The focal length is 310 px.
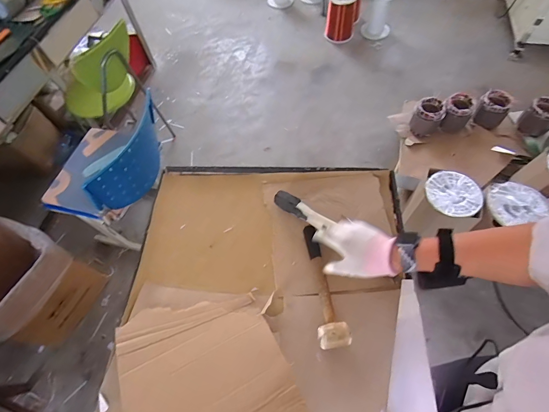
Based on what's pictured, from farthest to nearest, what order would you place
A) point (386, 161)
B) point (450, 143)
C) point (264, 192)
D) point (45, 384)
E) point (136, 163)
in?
point (386, 161), point (450, 143), point (45, 384), point (136, 163), point (264, 192)

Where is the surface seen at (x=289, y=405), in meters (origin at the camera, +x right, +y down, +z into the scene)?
(0.025, 0.337, 0.521)

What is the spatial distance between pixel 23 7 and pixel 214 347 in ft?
5.812

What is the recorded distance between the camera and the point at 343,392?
0.578 m

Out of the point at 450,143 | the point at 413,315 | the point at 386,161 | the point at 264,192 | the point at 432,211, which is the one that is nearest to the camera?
the point at 413,315

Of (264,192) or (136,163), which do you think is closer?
(264,192)

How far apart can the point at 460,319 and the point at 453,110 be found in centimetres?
106.3

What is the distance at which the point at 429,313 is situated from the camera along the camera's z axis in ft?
4.627

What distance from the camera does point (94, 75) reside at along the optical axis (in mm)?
1347

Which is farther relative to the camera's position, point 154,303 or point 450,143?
point 450,143

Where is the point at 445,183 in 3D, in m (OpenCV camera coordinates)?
(0.699, -0.091, 1.263)

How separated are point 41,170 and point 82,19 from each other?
0.887m

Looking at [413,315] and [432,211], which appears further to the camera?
[432,211]

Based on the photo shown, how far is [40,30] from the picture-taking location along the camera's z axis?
4.422 ft

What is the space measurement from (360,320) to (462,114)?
1510 mm

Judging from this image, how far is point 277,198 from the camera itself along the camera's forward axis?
74.2 cm

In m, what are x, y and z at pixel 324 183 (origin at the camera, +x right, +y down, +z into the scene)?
(0.126, -0.057, 0.783)

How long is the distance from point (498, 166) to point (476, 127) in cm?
25.9

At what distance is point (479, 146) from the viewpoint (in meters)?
1.618

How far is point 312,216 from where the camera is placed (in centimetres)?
71.3

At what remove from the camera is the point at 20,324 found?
3.634 ft

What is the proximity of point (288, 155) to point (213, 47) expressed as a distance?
1323 millimetres

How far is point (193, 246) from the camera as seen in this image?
2.415ft
